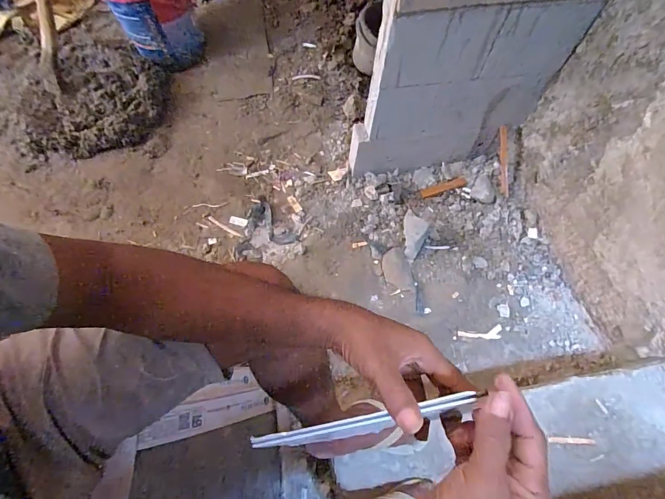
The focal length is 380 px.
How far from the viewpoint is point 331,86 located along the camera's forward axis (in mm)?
1612

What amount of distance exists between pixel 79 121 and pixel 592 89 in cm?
169.6

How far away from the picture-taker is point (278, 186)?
4.724ft

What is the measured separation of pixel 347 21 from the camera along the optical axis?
1781 mm

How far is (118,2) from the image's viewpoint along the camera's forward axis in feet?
4.50

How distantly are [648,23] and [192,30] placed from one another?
61.09 inches

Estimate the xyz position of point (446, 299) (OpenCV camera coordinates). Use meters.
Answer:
(0.353, 0.154, 1.194)

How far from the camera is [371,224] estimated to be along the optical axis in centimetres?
130.0

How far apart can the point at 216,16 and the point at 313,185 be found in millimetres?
1054

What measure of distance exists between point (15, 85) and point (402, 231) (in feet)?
5.66

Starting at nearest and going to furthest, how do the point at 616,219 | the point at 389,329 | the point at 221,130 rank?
the point at 389,329, the point at 616,219, the point at 221,130

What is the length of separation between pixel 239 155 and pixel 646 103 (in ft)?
4.03

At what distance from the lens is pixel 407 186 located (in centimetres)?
139.5

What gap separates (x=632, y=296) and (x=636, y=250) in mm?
119

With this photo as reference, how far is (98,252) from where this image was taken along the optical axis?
372mm

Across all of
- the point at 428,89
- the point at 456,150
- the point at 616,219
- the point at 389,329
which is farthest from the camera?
the point at 456,150

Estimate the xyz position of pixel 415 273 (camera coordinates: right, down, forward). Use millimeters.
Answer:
(267, 75, 1229)

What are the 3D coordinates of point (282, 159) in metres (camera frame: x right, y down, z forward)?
(-0.194, -0.346, 1.474)

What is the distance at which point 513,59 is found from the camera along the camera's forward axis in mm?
1049

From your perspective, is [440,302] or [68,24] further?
[68,24]

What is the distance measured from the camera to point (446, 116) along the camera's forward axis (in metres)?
1.24

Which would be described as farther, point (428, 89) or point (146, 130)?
point (146, 130)

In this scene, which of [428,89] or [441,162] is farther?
[441,162]
